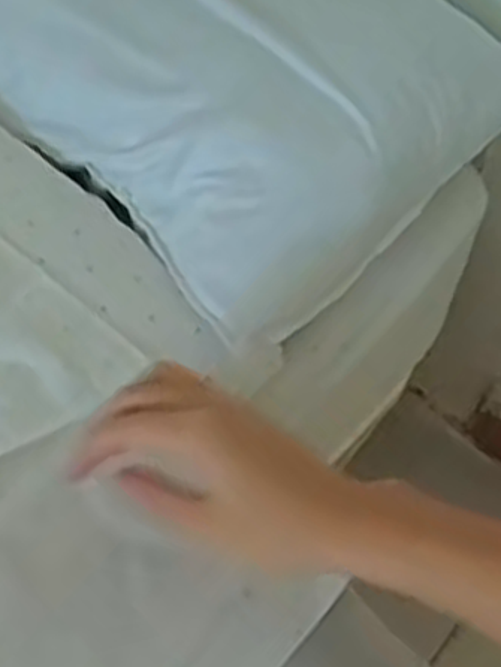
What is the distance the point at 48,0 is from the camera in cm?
77.8

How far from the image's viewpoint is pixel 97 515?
63.1 centimetres

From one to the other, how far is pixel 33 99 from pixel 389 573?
0.46 meters

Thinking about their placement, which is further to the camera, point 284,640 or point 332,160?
point 332,160

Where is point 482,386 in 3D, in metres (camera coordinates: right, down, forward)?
(0.284, 0.064, 1.316)

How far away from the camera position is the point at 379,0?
80.5cm

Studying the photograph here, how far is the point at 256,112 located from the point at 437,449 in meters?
0.80

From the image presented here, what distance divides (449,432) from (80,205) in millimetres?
783

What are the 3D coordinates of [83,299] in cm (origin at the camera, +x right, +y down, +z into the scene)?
(-11.1, -2.2, 68.6)

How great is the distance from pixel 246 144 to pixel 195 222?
0.06 meters

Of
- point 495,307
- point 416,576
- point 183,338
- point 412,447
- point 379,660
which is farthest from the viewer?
point 412,447

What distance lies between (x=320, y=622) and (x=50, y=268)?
282mm

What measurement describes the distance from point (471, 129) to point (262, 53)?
19.3cm

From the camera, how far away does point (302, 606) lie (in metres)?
0.62

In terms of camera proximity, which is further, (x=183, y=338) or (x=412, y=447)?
(x=412, y=447)

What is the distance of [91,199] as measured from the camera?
755 mm

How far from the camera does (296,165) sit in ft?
2.35

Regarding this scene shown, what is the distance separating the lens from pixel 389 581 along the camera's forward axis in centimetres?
52.7

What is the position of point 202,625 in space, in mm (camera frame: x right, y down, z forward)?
(-28, 169, 625)

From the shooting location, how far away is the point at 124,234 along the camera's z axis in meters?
0.74

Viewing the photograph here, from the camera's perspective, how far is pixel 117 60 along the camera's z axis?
0.75m

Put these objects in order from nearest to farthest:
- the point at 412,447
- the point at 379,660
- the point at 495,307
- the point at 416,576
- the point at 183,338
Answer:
the point at 416,576 < the point at 379,660 < the point at 183,338 < the point at 495,307 < the point at 412,447

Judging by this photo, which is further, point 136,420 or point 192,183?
point 192,183
